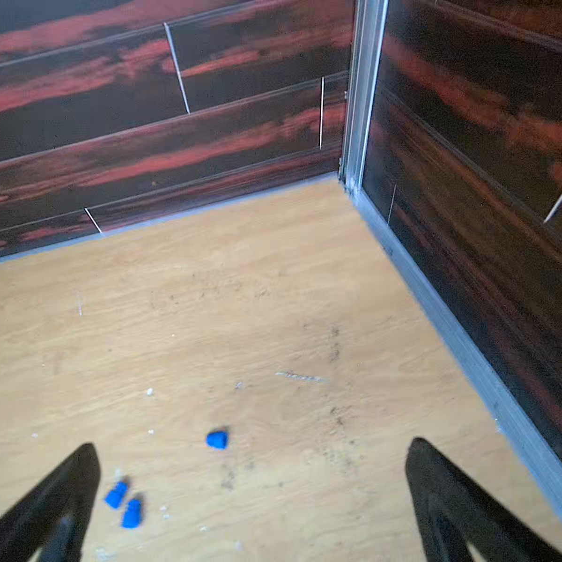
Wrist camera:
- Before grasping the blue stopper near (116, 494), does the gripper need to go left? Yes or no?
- Yes.
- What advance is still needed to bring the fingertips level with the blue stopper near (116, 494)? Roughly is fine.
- ~13 cm.
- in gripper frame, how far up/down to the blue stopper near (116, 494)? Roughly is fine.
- 23 cm down.
